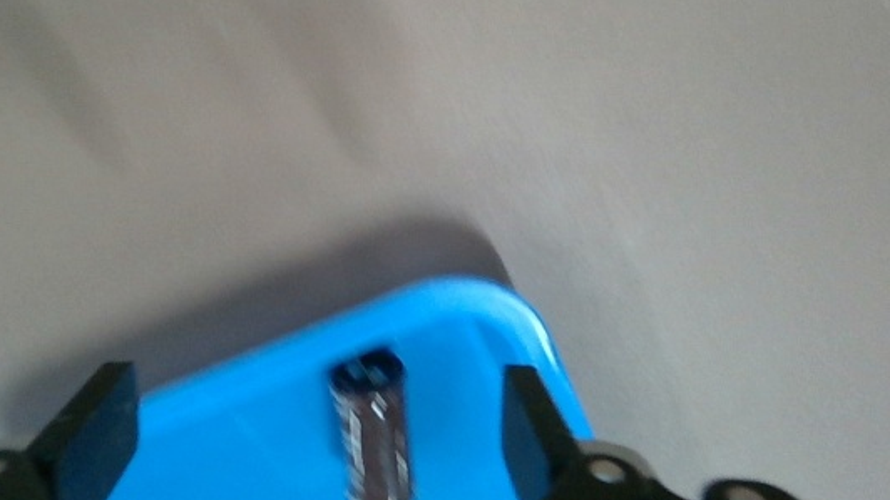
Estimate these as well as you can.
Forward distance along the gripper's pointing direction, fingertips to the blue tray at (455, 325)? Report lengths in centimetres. Approx. 9.8 centimetres
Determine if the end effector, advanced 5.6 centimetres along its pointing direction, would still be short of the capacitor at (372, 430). Yes
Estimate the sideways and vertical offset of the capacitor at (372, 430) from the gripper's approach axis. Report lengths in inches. 0.6 inches to the right, then 1.9 inches down
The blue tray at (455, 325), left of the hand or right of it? Right
